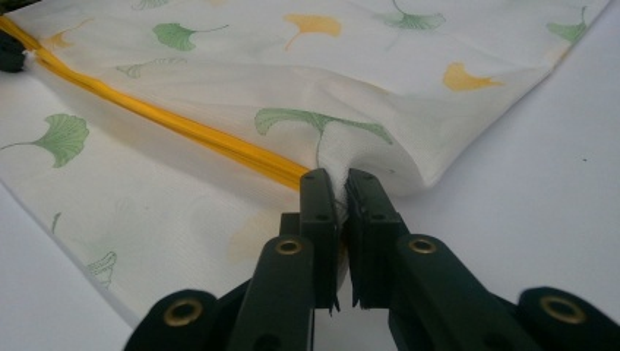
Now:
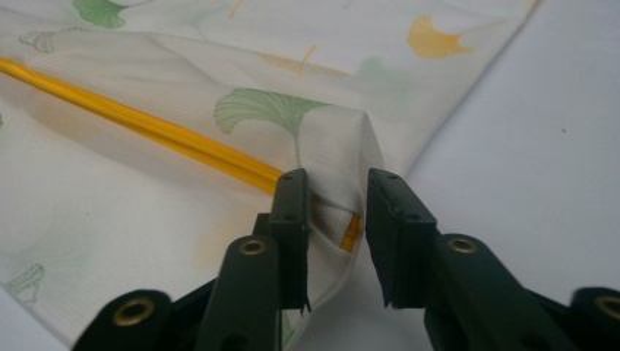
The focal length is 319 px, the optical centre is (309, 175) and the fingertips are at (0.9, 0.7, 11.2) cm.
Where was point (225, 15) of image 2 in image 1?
[282, 48]
